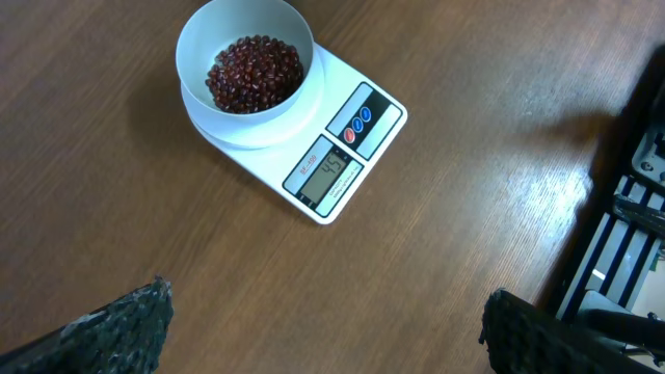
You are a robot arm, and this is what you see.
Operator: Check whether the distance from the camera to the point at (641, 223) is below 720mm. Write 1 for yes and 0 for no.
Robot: 1
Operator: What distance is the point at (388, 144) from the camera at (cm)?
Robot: 35.3cm.
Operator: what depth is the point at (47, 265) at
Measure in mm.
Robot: 336mm.
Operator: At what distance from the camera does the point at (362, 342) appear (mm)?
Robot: I'd estimate 327mm.
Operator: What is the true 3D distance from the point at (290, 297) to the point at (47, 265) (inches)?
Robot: Around 9.7in.
